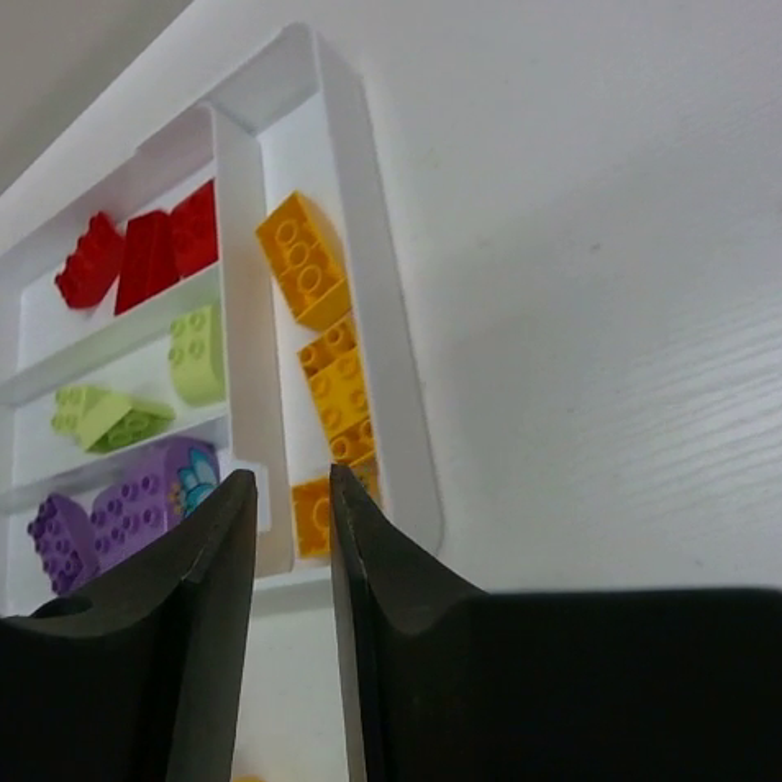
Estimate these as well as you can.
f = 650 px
Suppose the orange-yellow brick @ (299, 241) is dragged straight away from the purple lego @ (174, 474). Which way does it move in the camera's view, left or right?
Right.
Measuring each object's horizontal distance from the right edge of the image, which is closer, the orange-yellow brick @ (299, 241) or the purple lego @ (174, 474)?
The orange-yellow brick.
